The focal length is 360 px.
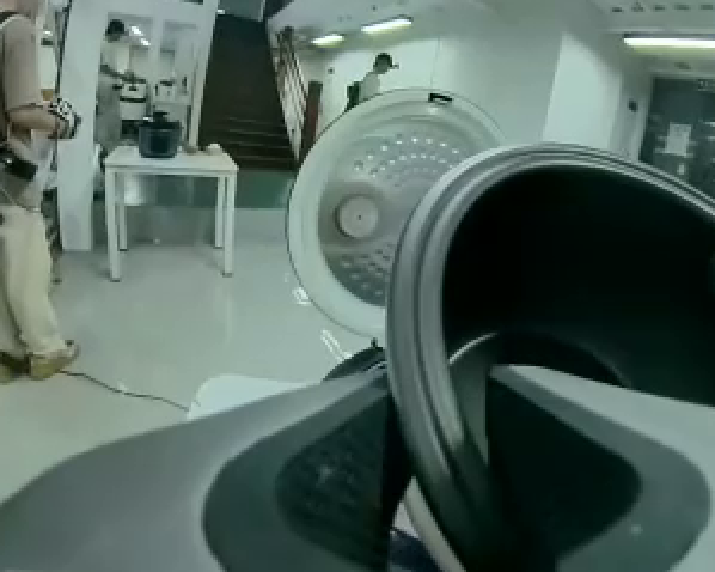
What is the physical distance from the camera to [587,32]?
2.431m

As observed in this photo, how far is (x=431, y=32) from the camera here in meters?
3.692

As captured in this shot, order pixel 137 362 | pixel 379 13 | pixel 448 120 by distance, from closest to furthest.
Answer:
pixel 448 120 < pixel 137 362 < pixel 379 13

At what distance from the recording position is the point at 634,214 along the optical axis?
0.155 m

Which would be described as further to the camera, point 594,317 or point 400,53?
point 400,53

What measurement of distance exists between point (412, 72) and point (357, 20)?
3.642 feet

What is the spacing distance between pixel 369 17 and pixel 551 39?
261.0 centimetres

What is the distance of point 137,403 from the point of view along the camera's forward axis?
1476 mm

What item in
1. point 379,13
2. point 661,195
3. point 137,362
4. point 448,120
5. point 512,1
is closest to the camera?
point 661,195

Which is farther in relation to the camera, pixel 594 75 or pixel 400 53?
pixel 400 53

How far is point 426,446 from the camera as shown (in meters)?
0.102

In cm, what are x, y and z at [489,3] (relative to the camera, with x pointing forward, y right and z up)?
(281.0, 126.2, 289.6)

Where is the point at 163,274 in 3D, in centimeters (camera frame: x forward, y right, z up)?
(241.4, -129.6, 3.7)

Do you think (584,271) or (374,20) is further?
(374,20)

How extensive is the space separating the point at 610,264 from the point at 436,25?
4716 millimetres

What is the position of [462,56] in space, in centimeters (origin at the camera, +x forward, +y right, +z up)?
(338.9, 111.2, 256.8)

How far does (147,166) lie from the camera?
1.959 m

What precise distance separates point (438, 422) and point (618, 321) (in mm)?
143

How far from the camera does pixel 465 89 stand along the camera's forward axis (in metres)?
3.476

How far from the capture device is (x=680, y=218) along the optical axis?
147 millimetres

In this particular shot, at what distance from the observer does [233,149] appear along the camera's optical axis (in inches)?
171.26

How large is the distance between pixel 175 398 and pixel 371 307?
1464 mm

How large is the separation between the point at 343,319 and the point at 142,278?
7.800 feet
